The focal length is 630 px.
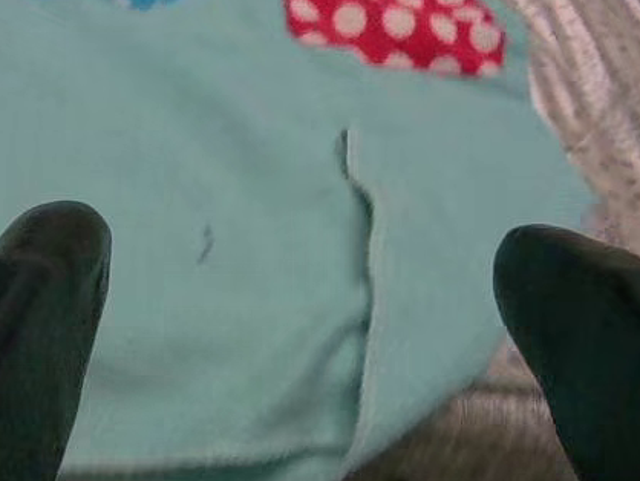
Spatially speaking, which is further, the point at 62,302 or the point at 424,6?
the point at 424,6

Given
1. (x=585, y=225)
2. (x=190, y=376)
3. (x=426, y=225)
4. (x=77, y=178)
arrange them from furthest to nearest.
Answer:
(x=585, y=225) > (x=426, y=225) > (x=77, y=178) > (x=190, y=376)

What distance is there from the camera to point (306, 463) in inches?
7.94

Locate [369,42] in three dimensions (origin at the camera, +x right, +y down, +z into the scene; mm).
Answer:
(28, -111, 347)

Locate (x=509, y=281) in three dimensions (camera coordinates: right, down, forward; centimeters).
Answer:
(3.0, 0.6, 10.3)

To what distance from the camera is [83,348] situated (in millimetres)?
88

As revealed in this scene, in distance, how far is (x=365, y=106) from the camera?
1.018 feet

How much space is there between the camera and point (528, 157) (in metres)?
0.333

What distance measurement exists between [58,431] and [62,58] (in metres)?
0.224

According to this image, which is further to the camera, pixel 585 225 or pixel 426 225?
pixel 585 225

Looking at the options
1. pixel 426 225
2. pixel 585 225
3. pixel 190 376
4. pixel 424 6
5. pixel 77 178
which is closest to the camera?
pixel 190 376

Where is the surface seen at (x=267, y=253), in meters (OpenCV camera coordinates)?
(-0.020, 0.005, 0.231)

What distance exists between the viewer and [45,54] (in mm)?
261

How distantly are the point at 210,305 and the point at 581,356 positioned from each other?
0.478 feet

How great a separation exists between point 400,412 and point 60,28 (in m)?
0.222

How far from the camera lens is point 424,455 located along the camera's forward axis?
0.234 meters

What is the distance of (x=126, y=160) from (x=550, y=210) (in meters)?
0.200

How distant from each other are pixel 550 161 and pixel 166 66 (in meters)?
0.205

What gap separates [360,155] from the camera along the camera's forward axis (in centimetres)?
28.4

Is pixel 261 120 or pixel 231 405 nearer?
pixel 231 405

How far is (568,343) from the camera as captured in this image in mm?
86

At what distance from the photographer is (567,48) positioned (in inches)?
17.14

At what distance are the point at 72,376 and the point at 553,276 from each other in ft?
0.223
